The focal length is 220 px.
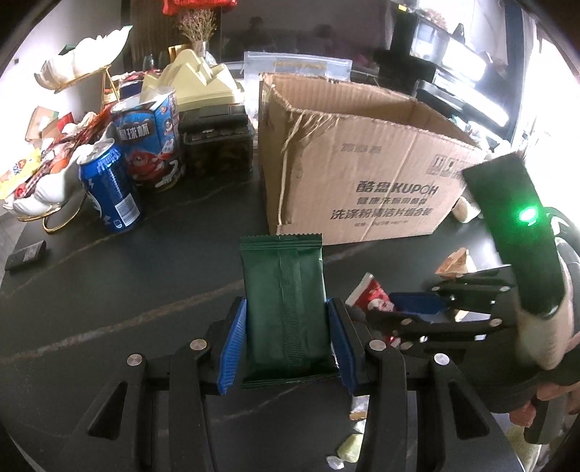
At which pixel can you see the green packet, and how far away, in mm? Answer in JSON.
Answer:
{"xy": [285, 301], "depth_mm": 119}

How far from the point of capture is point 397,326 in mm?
123

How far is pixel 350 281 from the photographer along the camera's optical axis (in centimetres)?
22.5

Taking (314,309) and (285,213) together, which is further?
(285,213)

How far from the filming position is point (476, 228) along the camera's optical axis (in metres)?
0.31

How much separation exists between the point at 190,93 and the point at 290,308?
366 mm

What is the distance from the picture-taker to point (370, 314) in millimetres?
156

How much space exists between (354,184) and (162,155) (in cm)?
24.5

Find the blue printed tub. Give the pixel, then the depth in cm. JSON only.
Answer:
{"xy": [148, 145], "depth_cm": 22.3}

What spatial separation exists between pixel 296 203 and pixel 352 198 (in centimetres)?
5.2

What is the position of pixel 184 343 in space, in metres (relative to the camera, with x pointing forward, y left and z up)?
(0.171, 0.092, -0.086)

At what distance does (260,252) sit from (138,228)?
20.8 cm

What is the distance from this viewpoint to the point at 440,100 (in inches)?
47.21

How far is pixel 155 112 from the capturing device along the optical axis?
0.650 feet

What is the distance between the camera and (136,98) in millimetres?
230

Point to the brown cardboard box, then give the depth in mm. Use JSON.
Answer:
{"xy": [362, 174], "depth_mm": 170}

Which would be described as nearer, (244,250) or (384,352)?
(384,352)

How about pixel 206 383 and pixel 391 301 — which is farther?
pixel 391 301

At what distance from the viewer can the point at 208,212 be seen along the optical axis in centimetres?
26.6

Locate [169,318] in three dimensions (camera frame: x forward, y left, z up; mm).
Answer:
(182, 112, -68)
